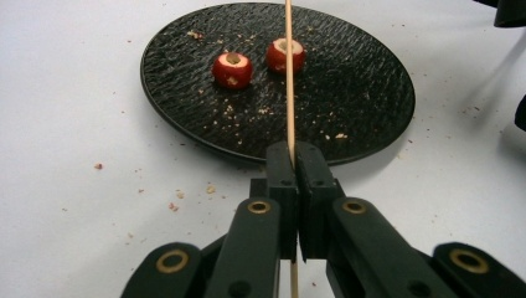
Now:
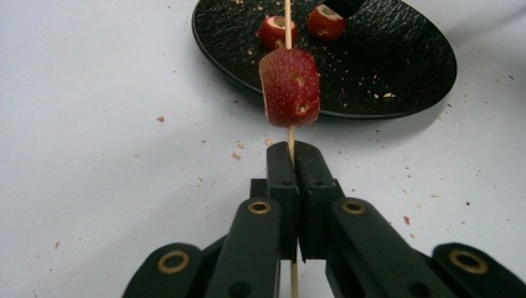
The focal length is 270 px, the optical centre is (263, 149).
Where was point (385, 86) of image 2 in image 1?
[340, 124]
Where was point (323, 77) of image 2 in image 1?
[275, 116]
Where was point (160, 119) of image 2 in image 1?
[98, 167]
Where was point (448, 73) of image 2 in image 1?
[405, 110]
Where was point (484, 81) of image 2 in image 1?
[449, 113]
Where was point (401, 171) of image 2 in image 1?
hidden
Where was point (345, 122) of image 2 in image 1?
hidden
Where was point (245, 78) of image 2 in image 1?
[186, 123]
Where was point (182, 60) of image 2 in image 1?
[133, 99]
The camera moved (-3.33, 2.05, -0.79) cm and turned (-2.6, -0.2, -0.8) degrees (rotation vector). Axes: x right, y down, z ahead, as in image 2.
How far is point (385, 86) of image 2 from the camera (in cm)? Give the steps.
In image 1: (340, 124)
Lens distortion: small
Without the rotation = (340, 124) rotated by (2.6, 0.2, 0.8) degrees = (342, 113)
Shift in x = 342 - 385 = -43 px
Pixels from centre = 342 - 263 = 79 px
Depth = (focal length * move right - pixels from centre * move ahead) / shift = (270 * (-3.33) - 79 * (-0.79)) / (-43) = (-899.1 - (-62.41)) / (-43) = -836.69 / (-43) = 19.5 cm
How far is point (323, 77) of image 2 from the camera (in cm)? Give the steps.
In image 1: (275, 116)
Lens distortion: small
Without the rotation = (275, 116) rotated by (2.6, 0.2, 0.8) degrees = (277, 104)
Shift in x = 277 - 323 = -46 px
Pixels from centre = 277 - 263 = 14 px
Depth = (focal length * move right - pixels from centre * move ahead) / shift = (270 * (-3.33) - 14 * (-0.79)) / (-46) = (-899.1 - (-11.06)) / (-46) = -888.04 / (-46) = 19.3 cm
